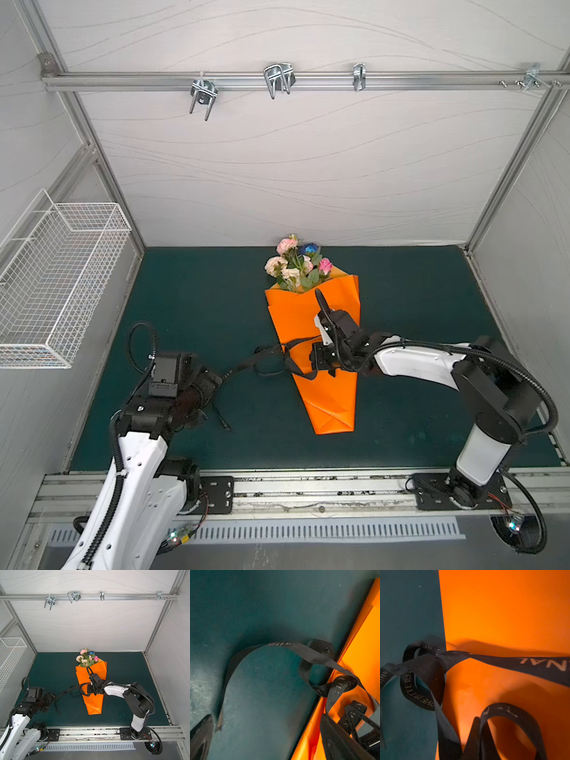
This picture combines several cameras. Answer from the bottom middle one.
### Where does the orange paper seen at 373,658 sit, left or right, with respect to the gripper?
Confirmed: right.

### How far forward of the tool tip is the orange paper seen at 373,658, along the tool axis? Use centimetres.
About 18.9cm along the axis.

